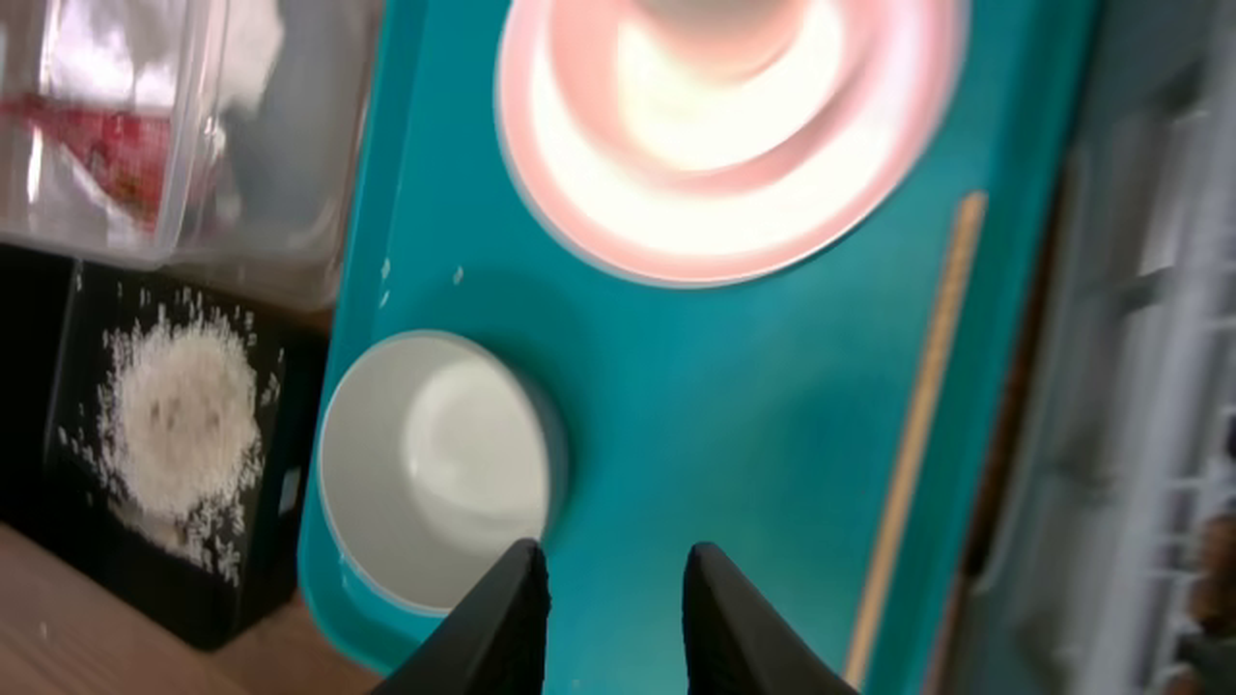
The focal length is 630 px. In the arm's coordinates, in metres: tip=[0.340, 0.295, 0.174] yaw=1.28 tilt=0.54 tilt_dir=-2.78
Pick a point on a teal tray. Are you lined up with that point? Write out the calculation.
Teal tray: pixel (727, 389)
Going straight down, the gripper lands at: (760, 427)
Error right in the image ≈ -0.014 m
Error up in the image ≈ 0.016 m
Image right, in the arm's axes = (cos(yaw), sin(yaw)) = (cos(1.28), sin(1.28)) = (0.287, 0.958)
Image up, in the arm's axes = (-sin(yaw), cos(yaw)) = (-0.958, 0.287)
Move = error right * image right + error up * image up = -0.014 * (0.287, 0.958) + 0.016 * (-0.958, 0.287) = (-0.019, -0.009) m
Goal = tip + move = (0.340, 0.295) + (-0.019, -0.009) = (0.321, 0.286) m
Length of the move = sqrt((-0.019)^2 + (-0.009)^2) = 0.021 m
Lined up (within 0.02 m)? 0.021 >= 0.02, so no
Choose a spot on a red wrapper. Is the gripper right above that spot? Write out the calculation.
Red wrapper: pixel (118, 141)
Going straight down, the gripper lands at: (760, 427)
Error right in the image ≈ -0.339 m
Error up in the image ≈ 0.143 m
Image right, in the arm's axes = (cos(yaw), sin(yaw)) = (cos(1.28), sin(1.28)) = (0.287, 0.958)
Image up, in the arm's axes = (-sin(yaw), cos(yaw)) = (-0.958, 0.287)
Move = error right * image right + error up * image up = -0.339 * (0.287, 0.958) + 0.143 * (-0.958, 0.287) = (-0.234, -0.284) m
Goal = tip + move = (0.340, 0.295) + (-0.234, -0.284) = (0.106, 0.011) m
Length of the move = sqrt((-0.234)^2 + (-0.284)^2) = 0.368 m
Lined up (within 0.02 m)? 0.368 >= 0.02, so no
